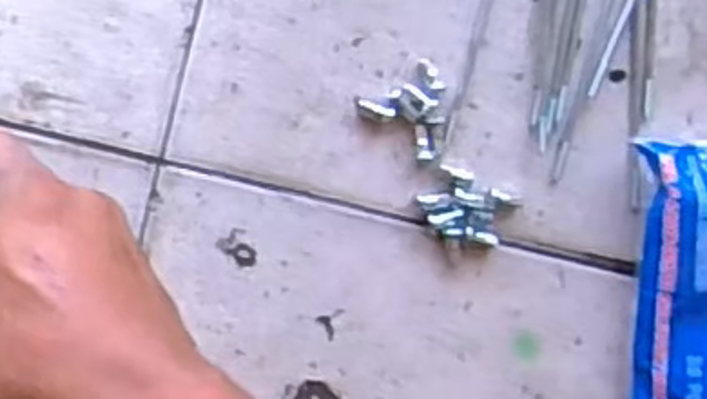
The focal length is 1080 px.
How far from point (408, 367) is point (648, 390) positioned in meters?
0.113

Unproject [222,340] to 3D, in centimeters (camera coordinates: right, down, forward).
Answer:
(-6.1, 6.4, 50.2)

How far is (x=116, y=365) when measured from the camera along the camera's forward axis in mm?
334

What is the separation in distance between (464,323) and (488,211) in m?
0.056

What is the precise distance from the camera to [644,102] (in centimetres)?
53.5

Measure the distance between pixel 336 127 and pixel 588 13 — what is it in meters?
0.136

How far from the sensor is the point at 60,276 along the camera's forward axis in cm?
34.1

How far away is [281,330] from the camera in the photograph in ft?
1.663

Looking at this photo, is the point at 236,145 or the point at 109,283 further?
the point at 236,145

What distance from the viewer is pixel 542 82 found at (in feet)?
1.722

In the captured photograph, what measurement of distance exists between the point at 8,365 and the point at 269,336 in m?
0.186

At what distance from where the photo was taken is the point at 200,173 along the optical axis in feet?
1.631

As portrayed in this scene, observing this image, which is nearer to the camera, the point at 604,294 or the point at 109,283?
the point at 109,283

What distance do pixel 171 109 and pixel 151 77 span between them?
0.017 meters

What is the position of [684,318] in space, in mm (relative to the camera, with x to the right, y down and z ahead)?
(153, 55, 516)

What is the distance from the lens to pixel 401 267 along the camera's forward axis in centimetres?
51.3

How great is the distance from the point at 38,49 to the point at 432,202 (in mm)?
194

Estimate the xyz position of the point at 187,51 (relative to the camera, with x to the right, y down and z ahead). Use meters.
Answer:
(-0.077, -0.068, 0.494)

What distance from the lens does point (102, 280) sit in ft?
1.139

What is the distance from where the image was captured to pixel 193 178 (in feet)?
1.630
